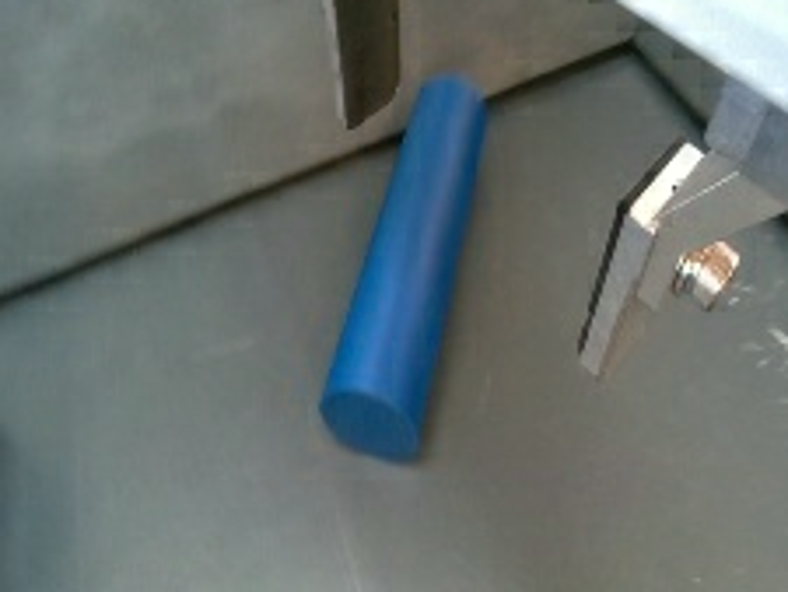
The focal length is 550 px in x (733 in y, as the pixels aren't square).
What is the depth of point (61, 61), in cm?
26.5
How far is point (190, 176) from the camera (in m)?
0.288
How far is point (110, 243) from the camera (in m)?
0.281
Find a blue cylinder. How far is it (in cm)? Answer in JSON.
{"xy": [376, 397], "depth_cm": 20.0}
